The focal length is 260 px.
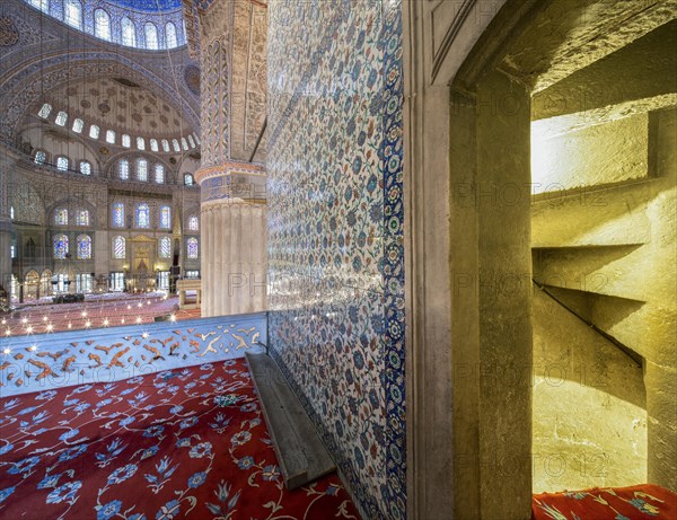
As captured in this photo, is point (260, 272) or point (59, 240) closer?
point (260, 272)

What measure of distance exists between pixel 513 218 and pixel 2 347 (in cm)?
393

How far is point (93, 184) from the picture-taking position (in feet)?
57.2

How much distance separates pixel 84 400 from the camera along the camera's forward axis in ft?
7.18

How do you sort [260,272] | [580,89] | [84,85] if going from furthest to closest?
[84,85]
[260,272]
[580,89]

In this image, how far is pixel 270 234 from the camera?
3084 mm

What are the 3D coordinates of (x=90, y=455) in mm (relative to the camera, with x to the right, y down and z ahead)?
(-1491, 1175, 1586)

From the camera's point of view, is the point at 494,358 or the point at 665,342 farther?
the point at 665,342

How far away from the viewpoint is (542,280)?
265cm

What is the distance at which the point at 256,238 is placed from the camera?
532cm

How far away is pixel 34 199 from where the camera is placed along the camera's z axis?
15047mm

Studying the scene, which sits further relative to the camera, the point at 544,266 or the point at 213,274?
the point at 213,274

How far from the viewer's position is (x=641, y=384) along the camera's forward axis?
7.75 ft

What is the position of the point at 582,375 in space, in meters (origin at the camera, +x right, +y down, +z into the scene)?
(2.43, 1.15, 2.62)

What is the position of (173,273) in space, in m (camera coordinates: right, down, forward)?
(-12.36, 1.01, 19.69)

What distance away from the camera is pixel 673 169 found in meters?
1.62

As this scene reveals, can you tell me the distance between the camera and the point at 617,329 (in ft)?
6.86

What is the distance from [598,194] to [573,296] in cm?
120

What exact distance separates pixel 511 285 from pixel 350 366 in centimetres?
80

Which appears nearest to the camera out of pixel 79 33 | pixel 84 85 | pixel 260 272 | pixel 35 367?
pixel 35 367

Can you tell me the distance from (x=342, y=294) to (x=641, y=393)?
3.02 metres

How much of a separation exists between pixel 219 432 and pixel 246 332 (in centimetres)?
151

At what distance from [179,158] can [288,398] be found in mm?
22871
